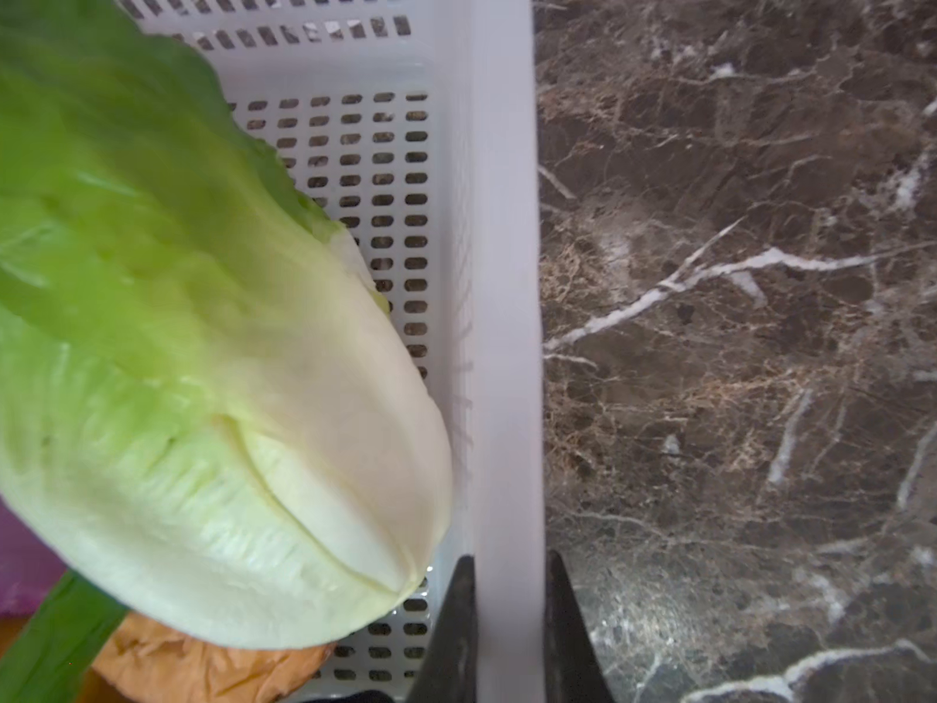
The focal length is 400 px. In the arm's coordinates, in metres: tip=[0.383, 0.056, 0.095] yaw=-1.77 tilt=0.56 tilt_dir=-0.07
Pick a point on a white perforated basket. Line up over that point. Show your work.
White perforated basket: pixel (386, 91)
Where the gripper would land: (516, 487)
Offset right in the picture ≈ -0.055 m
Offset up in the picture ≈ 0.164 m
Picture right, in the arm's axes = (cos(yaw), sin(yaw)) = (cos(-1.77), sin(-1.77)) = (-0.198, -0.980)
Picture up, in the arm's axes = (-sin(yaw), cos(yaw)) = (0.980, -0.198)
Move = offset right × picture right + offset up × picture up = -0.055 × (-0.198, -0.980) + 0.164 × (0.980, -0.198) = (0.172, 0.021) m
Goal = tip + move = (0.383, 0.056) + (0.172, 0.021) = (0.555, 0.077) m
Length of the move = √(0.172² + 0.021²) = 0.173 m
Lined up to begin with (within 0.02 m)? 0.173 ≥ 0.02, so no
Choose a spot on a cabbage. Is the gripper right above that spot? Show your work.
Cabbage: pixel (187, 393)
Where the gripper would land: (516, 487)
Offset right in the picture ≈ -0.056 m
Offset up in the picture ≈ 0.042 m
Picture right, in the arm's axes = (cos(yaw), sin(yaw)) = (cos(-1.77), sin(-1.77)) = (-0.198, -0.980)
Picture up, in the arm's axes = (-sin(yaw), cos(yaw)) = (0.980, -0.198)
Move = offset right × picture right + offset up × picture up = -0.056 × (-0.198, -0.980) + 0.042 × (0.980, -0.198) = (0.052, 0.047) m
Goal = tip + move = (0.383, 0.056) + (0.052, 0.047) = (0.435, 0.103) m
Length of the move = √(0.052² + 0.047²) = 0.070 m
Lined up (within 0.02 m)? 0.070 ≥ 0.02, so no
